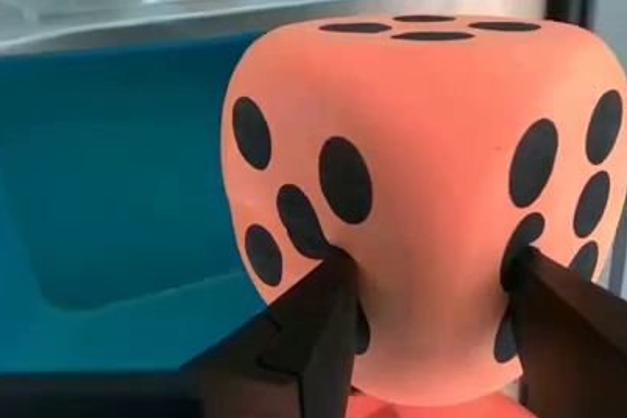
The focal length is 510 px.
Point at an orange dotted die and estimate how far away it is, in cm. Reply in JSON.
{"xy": [429, 131], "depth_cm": 8.3}
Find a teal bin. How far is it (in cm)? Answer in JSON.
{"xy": [55, 209], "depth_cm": 20.9}
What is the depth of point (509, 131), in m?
0.085
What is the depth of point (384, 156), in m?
0.086
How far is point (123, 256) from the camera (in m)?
0.226
